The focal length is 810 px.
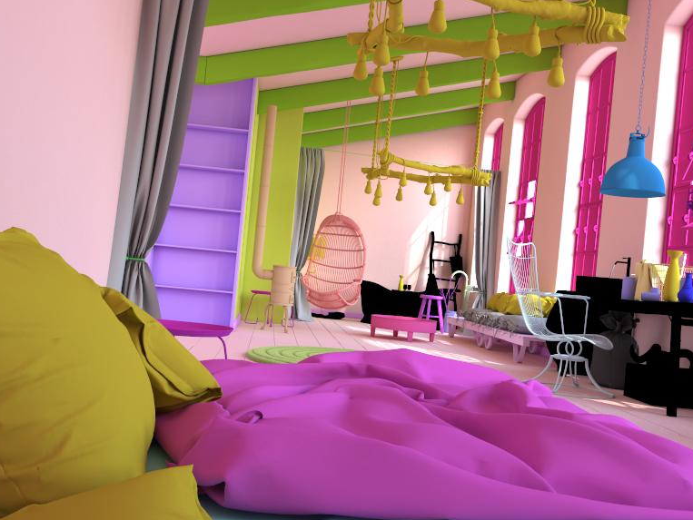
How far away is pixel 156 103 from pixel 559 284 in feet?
22.4

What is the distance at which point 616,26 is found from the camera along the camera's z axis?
185 inches

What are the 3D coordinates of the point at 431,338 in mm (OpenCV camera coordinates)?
(1144, 1050, 10834)

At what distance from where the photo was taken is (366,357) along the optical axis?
319 centimetres

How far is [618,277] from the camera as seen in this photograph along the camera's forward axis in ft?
27.6

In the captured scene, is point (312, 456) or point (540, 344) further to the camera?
point (540, 344)

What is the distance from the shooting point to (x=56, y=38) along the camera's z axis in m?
3.09

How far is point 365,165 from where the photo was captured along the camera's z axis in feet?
48.9

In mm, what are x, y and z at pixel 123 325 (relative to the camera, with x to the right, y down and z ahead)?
(-587, 172, 2101)

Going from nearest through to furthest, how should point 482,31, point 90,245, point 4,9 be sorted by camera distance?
1. point 4,9
2. point 90,245
3. point 482,31

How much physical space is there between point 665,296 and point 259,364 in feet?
13.5

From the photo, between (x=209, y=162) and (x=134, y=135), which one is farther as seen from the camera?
(x=209, y=162)

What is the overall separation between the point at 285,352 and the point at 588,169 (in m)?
5.09

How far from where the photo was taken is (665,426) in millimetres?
5225

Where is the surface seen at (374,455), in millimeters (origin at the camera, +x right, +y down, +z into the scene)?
(62, 434, 1787)

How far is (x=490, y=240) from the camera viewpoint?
516 inches

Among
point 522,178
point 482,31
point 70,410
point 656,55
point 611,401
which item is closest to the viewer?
point 70,410

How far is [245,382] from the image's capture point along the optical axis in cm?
266

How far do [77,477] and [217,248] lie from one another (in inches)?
315

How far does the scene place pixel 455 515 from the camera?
5.75ft

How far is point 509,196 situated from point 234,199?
5150 mm

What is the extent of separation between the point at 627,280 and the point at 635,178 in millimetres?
924

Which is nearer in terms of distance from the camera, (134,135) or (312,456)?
(312,456)
